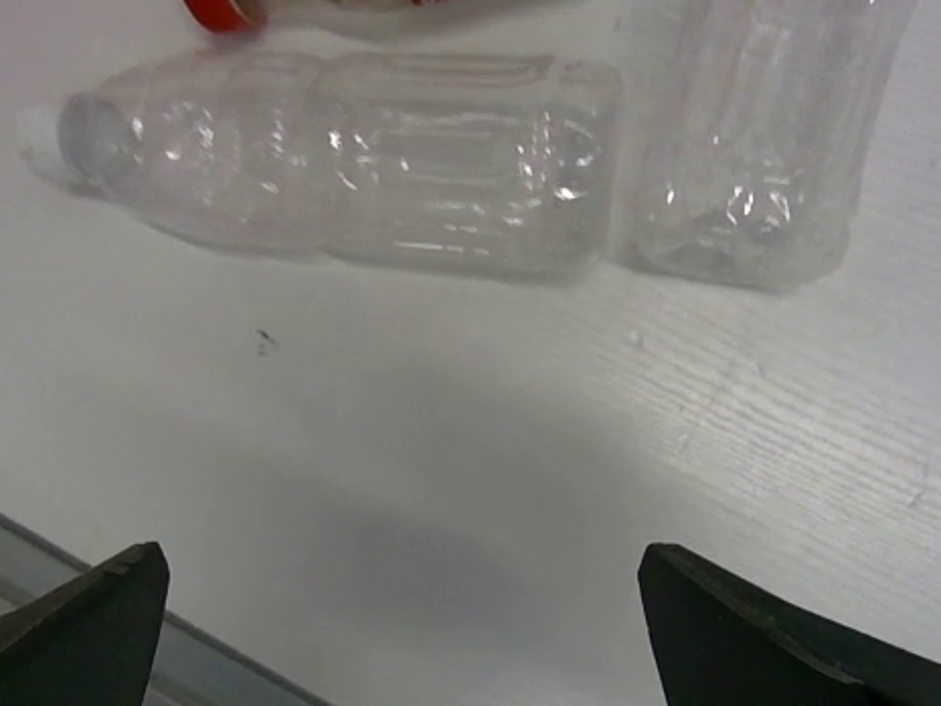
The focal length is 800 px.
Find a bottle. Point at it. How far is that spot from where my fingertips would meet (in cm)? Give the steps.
Where the fingertips would meet: at (399, 563), depth ≈ 14.9 cm
Bottle: at (753, 164), depth ≈ 26.5 cm
Forward = object depth - fingertip depth = 26.5 - 14.9 = 11.6 cm
Right of the fingertips ≈ 11.7 cm
Down from the fingertips ≈ -11.5 cm
Distance = sqrt(forward^2 + right^2 + down^2) = sqrt(11.6^2 + 11.7^2 + (-11.5)^2) = 20.1 cm
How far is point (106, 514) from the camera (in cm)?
32.6
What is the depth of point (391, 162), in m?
0.261
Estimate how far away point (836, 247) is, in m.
0.259
